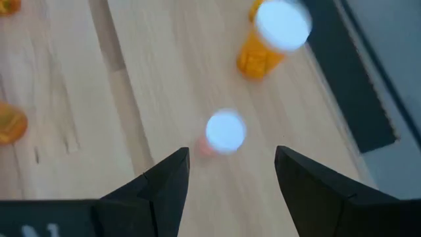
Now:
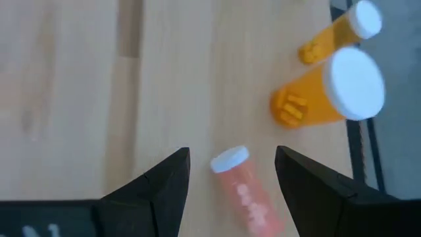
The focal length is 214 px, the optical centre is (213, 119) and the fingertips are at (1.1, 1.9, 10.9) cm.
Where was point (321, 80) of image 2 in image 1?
[258, 30]
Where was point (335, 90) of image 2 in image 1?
[267, 34]
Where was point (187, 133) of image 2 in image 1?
[183, 113]
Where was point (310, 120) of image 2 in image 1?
[272, 64]
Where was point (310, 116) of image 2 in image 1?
[270, 61]
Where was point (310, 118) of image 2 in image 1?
[271, 63]
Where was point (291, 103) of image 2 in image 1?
[253, 56]
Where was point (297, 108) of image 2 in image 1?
[259, 59]
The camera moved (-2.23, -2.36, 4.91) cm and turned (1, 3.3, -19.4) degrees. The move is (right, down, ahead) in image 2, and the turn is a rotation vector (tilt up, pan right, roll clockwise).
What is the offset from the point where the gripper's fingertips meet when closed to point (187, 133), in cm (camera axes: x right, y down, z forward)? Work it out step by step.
Same point in image 1: (183, 113)
Lens distortion: small
Corrected for the turn = (183, 113) rotated by (-1, -3.3, 19.4) degrees = (174, 105)
Disparity in y = 105 - 133 = -28 px
Pixels from centre = 105 - 119 = -14 px
Depth = (focal length * move down - pixels from centre * move ahead) / disparity = (214 * (-2.36) - (-14) * 4.91) / (-28) = (-505.04 - (-68.74)) / (-28) = -436.3 / (-28) = 15.6 cm
Right of the camera = (x - centre x) * depth / focal length = (187 - 213) * 15.6 / 214 = -1.9 cm
Down from the camera = (y - centre y) * depth / focal length = (133 - 119) * 15.6 / 214 = 1.0 cm
From the fingertips = (right, down, depth) - fingertips = (-1.9, 1.0, 15.6) - (1.1, 1.9, 10.9) = (-3.0, -0.9, 4.7) cm
Is that point where the fingertips would close? no
